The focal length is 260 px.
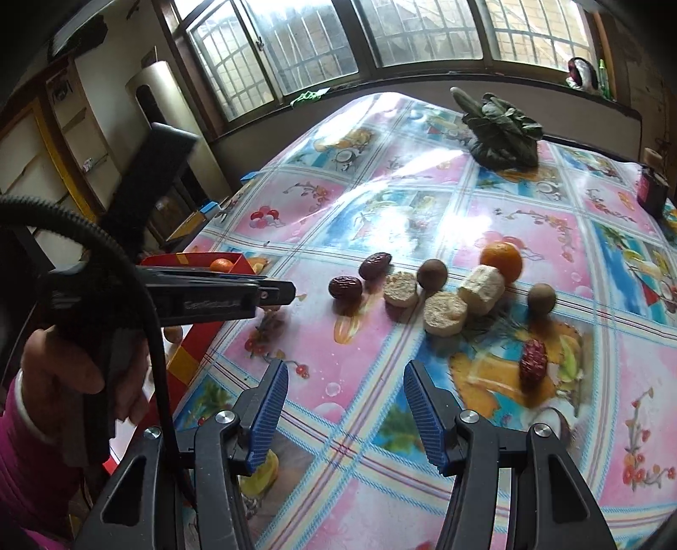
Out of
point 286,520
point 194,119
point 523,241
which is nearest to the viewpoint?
point 286,520

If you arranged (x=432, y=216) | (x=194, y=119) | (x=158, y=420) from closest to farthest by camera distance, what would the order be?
(x=158, y=420) → (x=432, y=216) → (x=194, y=119)

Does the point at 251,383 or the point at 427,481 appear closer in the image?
the point at 427,481

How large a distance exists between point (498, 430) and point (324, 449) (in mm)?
102

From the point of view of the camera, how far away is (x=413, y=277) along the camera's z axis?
7.16 inches

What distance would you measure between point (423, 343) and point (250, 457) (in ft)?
0.43

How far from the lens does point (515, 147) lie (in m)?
0.28

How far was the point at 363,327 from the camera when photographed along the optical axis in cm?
18.4

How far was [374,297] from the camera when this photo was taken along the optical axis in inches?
7.93

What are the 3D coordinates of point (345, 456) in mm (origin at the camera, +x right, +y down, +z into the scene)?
(4, 101, 121)

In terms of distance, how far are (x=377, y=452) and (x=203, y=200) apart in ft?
6.64

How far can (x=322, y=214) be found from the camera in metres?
0.33

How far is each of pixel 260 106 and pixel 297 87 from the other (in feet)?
1.07

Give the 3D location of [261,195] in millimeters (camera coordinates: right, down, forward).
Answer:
(-118, -125, 379)

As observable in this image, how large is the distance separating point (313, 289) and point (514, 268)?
164 mm

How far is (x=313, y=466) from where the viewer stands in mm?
120

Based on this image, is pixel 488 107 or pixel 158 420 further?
pixel 488 107

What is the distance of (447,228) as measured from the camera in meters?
0.23

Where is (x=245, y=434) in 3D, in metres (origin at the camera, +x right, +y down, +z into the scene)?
(-0.029, 0.048, 0.065)

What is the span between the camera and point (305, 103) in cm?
122.5

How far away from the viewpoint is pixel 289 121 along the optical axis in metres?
1.38

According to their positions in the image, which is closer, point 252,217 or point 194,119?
point 252,217

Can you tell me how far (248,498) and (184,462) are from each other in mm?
98
